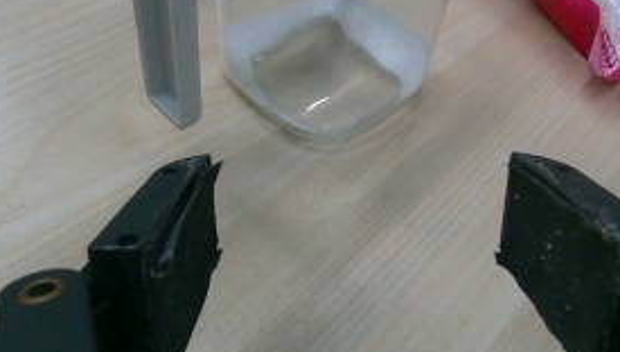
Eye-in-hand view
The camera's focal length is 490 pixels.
In this picture, how far from the camera is the jar @ (330, 50)? [inches] Format: JSON
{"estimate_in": 5.9}
which of the spot at (267, 71) and the spot at (240, 296) does the camera see from farther away
Format: JSON
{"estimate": "spot at (267, 71)"}
What distance is the spot at (409, 208) from the camera at? [inches] Format: JSON
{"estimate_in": 6.5}
